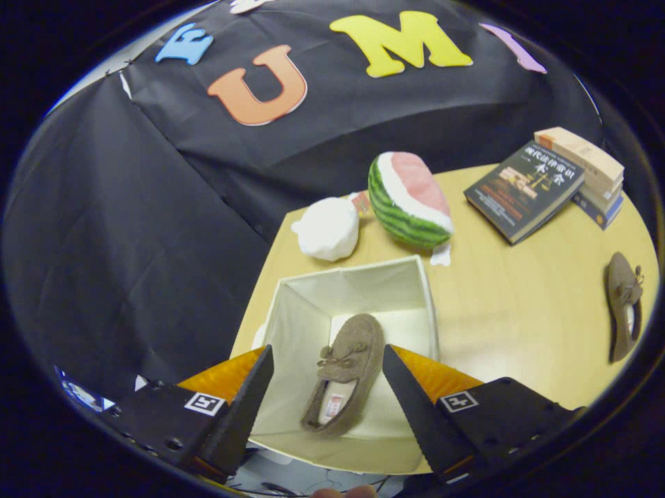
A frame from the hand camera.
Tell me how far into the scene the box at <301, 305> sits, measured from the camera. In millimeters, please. around 326 millimeters
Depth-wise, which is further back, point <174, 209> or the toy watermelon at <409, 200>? point <174, 209>
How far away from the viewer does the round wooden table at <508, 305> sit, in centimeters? around 26.4 centimeters
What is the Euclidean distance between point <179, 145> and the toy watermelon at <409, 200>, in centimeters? around 87.0 centimeters
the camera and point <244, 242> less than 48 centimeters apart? no
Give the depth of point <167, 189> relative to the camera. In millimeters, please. around 625 millimeters
